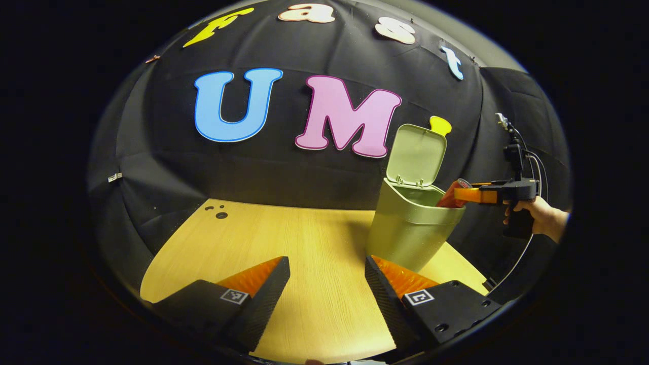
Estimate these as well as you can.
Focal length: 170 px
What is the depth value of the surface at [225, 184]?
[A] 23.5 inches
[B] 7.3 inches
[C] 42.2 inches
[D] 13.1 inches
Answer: [A]
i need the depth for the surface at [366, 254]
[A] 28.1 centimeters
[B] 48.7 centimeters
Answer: [B]
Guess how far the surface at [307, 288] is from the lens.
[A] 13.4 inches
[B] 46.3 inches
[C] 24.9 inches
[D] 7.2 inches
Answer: [A]
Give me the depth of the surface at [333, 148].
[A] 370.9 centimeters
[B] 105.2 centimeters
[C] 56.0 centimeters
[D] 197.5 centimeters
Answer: [C]
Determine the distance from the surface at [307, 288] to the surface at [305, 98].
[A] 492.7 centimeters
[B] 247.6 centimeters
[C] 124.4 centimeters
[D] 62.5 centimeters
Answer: [D]
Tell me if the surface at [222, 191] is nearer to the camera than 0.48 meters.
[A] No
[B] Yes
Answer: [A]
